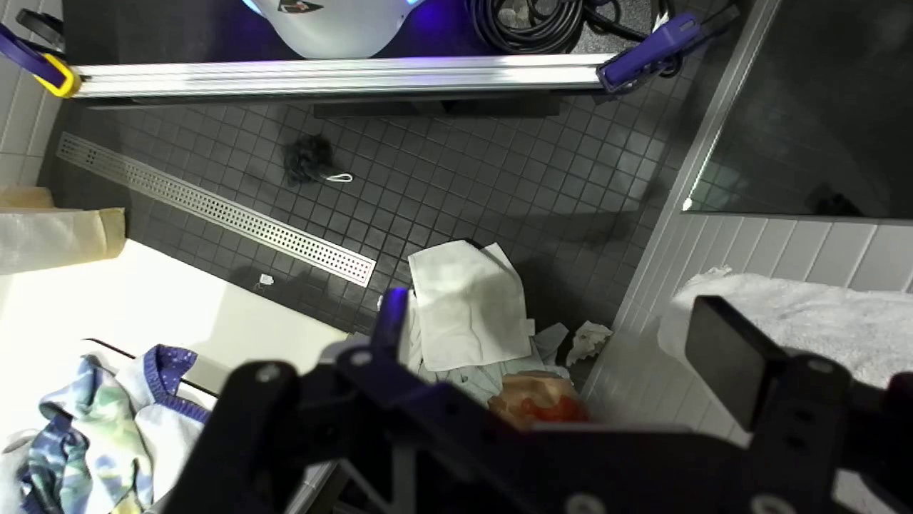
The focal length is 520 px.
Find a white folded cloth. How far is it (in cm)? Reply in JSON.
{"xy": [471, 306], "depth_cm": 129.3}
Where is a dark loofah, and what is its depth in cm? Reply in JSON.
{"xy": [307, 158], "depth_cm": 133.8}
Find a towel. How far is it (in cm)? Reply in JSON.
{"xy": [799, 314], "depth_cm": 42.5}
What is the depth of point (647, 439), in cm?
9.4
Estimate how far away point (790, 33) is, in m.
1.047
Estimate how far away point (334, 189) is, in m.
1.353
